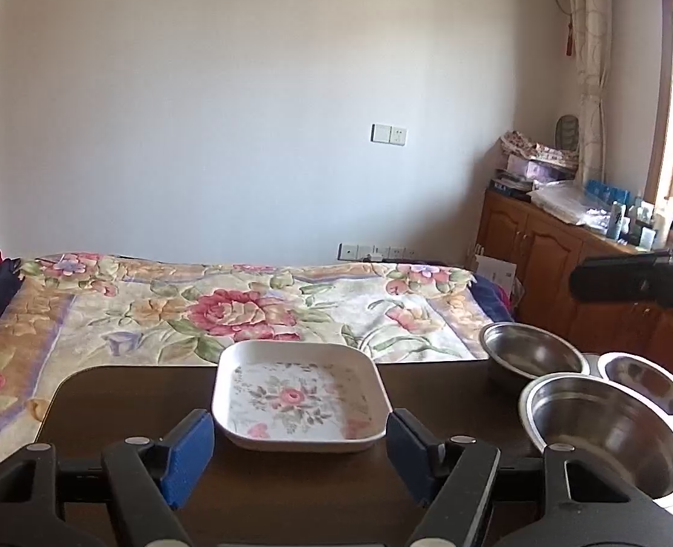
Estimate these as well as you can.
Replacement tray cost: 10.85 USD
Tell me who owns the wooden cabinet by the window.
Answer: Can't tell from the photo.
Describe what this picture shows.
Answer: A robot's black and blue grippers reach toward a white floral tray on a dark table with metal bowls, in front of a bed with a flowered cover and a wooden cabinet in the corner.
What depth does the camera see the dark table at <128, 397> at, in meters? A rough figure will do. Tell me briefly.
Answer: The dark table at <128, 397> has a depth from the camera of 0.4 m.
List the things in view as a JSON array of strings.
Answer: ["floral tray", "dark table", "metal bowls", "robot grippers", "bed with floral cover", "wooden cabinet", "curtain", "wall switch and sockets", "bottles"]
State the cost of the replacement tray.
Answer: The replacement tray costs 10.85 USD.
